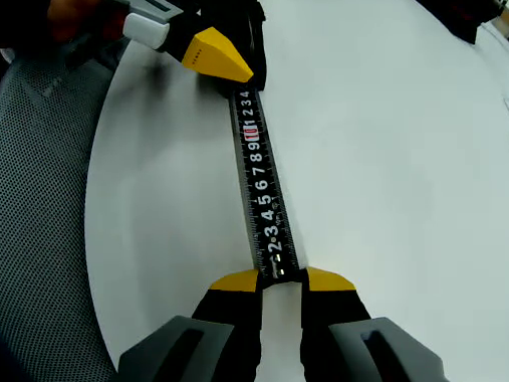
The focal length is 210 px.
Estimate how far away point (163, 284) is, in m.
0.121
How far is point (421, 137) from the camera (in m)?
0.162
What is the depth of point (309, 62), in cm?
19.2
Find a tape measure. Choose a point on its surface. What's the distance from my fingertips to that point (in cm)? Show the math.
Where the fingertips would meet: pixel (287, 260), depth: about 12.5 cm
Tape measure: pixel (265, 213), depth: about 11.9 cm
Forward = object depth - fingertip depth = 11.9 - 12.5 = -0.6 cm
Right of the fingertips: about -1.3 cm
Down from the fingertips: about -3.3 cm
Straight-line distance = sqrt(forward^2 + right^2 + down^2) = sqrt((-0.6)^2 + (-1.3)^2 + (-3.3)^2) = 3.6 cm
